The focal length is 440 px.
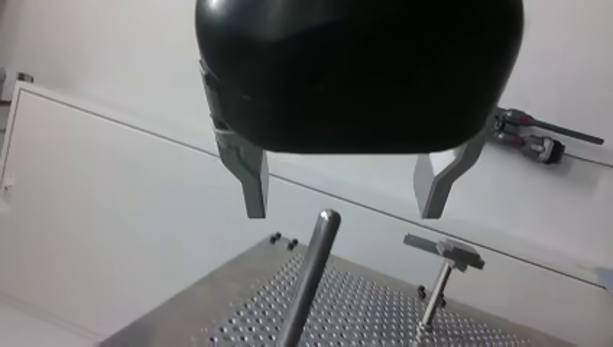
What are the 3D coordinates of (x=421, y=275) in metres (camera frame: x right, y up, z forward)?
(0.283, -0.227, 1.134)

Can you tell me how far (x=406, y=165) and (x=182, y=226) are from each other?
0.695 m

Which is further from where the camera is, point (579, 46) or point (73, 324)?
point (73, 324)

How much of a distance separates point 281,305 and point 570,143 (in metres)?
1.130

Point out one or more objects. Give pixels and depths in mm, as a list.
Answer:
- upright post [311,282]: 224 mm

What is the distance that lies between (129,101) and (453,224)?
1.159 m

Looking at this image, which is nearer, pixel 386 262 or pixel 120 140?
pixel 386 262

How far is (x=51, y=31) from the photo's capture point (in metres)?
1.586

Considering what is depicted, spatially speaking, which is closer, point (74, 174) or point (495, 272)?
point (495, 272)

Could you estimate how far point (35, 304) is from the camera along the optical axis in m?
1.403

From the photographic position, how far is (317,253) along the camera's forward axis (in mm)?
221

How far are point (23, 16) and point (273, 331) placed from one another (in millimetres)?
1740

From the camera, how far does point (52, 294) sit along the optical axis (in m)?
1.384

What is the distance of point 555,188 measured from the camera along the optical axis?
1.281m

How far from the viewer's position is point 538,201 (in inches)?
50.99

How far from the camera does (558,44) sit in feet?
4.072

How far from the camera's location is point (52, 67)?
1599mm

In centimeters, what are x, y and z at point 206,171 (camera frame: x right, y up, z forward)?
(-29.5, 4.5, 122.9)
